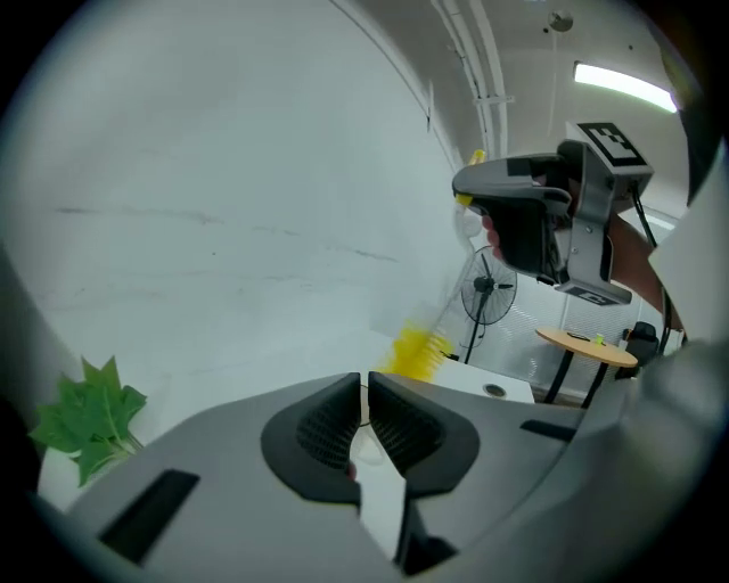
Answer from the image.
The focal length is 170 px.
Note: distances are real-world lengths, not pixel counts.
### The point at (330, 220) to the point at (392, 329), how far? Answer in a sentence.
The actual distance between the point at (330, 220) and the point at (392, 329) is close to 0.650 m.

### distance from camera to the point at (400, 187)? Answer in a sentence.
The distance from the camera to the point at (400, 187) is 0.747 m.

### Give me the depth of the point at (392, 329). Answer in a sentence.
The point at (392, 329) has a depth from the camera of 0.910 m.

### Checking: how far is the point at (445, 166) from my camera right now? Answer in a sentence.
The estimated depth of the point at (445, 166) from the camera is 1.283 m.

